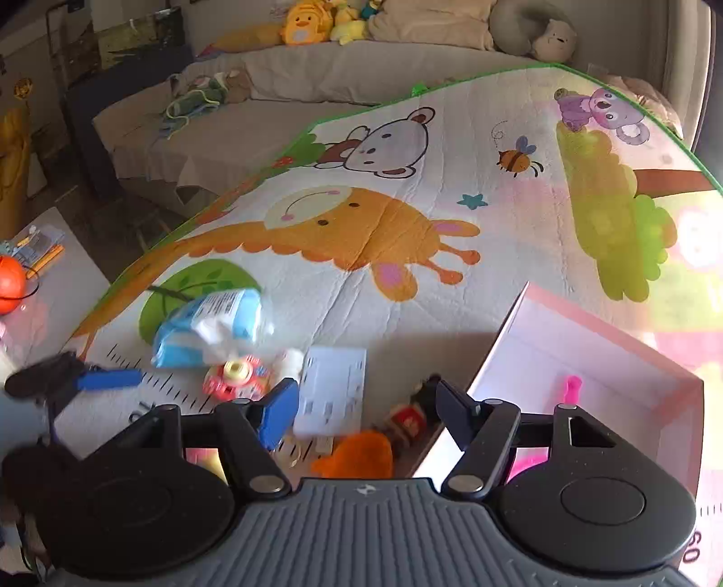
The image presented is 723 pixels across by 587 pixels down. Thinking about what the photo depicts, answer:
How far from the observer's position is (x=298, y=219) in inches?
17.22

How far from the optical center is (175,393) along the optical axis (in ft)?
0.851

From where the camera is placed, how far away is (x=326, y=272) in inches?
14.13

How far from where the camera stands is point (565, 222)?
1.266 feet

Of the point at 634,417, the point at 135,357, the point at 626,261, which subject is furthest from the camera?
the point at 626,261

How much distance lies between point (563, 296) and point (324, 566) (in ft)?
1.225

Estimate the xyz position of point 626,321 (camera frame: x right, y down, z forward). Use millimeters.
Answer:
(289, 18, 291)

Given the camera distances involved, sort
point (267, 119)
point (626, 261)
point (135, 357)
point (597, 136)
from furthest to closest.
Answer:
point (267, 119) → point (597, 136) → point (626, 261) → point (135, 357)

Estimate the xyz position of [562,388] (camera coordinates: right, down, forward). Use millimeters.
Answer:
(171, 72, 251)

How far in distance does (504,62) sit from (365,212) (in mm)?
874

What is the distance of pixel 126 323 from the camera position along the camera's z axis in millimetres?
320

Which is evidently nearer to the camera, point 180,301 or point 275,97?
point 180,301

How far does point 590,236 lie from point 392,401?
333mm

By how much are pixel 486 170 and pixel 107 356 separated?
0.581m

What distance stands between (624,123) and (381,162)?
0.448m

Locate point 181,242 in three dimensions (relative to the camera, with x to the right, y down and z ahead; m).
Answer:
(-0.293, -0.101, 0.473)

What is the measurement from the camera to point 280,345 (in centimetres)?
29.8

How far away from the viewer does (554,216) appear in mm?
397

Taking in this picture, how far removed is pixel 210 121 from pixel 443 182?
1166mm

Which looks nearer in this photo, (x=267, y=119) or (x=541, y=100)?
(x=541, y=100)

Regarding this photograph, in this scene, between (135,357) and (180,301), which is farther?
(180,301)

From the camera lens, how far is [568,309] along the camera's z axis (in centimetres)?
23.6

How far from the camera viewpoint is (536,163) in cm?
42.0
